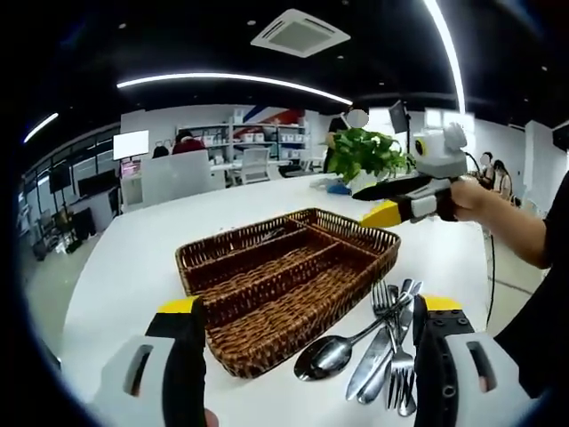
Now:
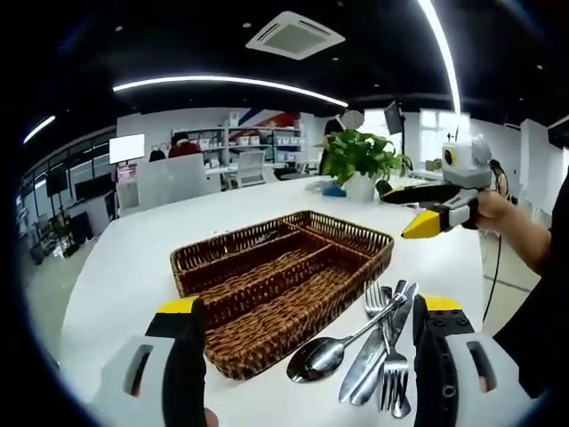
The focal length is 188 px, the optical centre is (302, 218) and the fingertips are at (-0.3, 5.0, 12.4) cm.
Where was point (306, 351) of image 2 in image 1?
[314, 350]
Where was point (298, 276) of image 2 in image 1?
[305, 273]
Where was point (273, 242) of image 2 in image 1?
[279, 239]
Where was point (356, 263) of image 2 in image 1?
[363, 262]
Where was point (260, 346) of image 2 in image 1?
[268, 344]
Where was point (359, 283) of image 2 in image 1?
[367, 281]
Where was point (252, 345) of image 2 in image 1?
[261, 343]
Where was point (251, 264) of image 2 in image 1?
[257, 261]
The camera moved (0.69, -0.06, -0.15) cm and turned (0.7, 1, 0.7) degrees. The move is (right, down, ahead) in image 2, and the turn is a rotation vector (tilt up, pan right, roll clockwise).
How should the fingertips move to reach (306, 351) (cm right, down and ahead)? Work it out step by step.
Match in image 1: (314, 350)
Lens distortion: too large to triangulate
Depth ≈ 16.5 cm
Right of the camera ≈ 0.5 cm
Down from the camera ≈ 14.2 cm
From the fingertips = (right, down, depth) − fingertips = (0.5, 14.2, 16.5) − (-0.3, 5.0, 12.4) = (0.8, 9.2, 4.1) cm
Between the fingers? no
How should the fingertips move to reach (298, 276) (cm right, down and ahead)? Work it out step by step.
Match in image 1: (305, 273)
Lens distortion: small
Without the rotation = (305, 273) rotated by (-0.7, -1, -0.7) degrees = (302, 275)
Parallax in x = 302 − 298 = 4 px, too small to triangulate
Depth ≈ 27.6 cm
Right of the camera ≈ -0.7 cm
Down from the camera ≈ 8.7 cm
From the fingertips = (right, down, depth) − fingertips = (-0.7, 8.7, 27.6) − (-0.3, 5.0, 12.4) = (-0.4, 3.7, 15.2) cm
Between the fingers? no
